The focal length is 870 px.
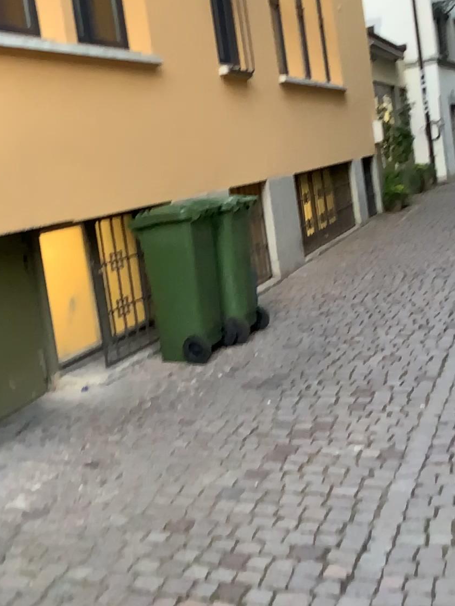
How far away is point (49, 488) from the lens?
3742mm

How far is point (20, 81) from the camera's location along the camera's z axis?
15.6ft

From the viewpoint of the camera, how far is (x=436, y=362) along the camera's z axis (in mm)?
4909

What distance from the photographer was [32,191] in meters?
4.83

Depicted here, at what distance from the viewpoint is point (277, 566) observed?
114 inches

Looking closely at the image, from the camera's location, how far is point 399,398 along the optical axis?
4.40 m

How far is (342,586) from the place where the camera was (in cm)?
274

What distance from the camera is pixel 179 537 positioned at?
125 inches

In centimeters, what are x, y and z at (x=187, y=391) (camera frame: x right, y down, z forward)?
(-22, 49, 493)

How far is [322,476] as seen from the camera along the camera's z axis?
11.8 ft
